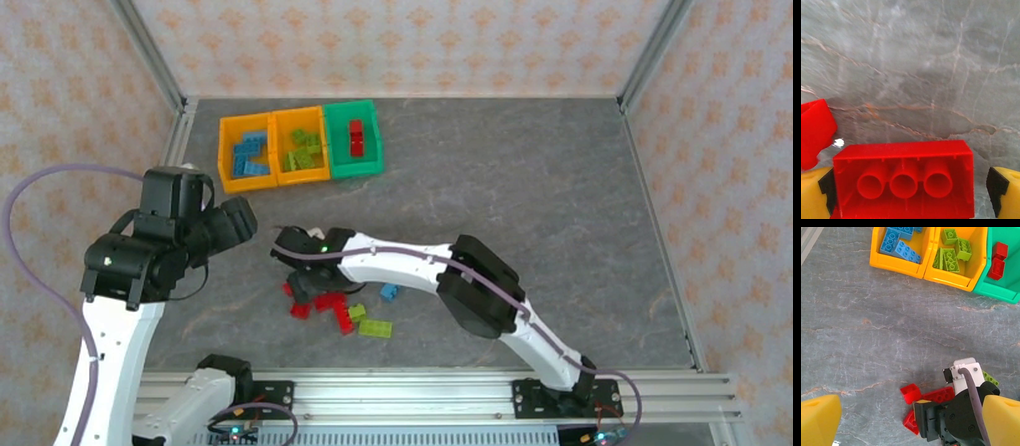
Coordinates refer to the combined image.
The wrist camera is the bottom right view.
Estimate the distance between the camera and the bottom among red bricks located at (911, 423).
33.6 centimeters, roughly.
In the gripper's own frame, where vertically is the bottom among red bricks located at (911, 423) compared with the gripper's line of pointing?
Should be 22.0 centimeters down.
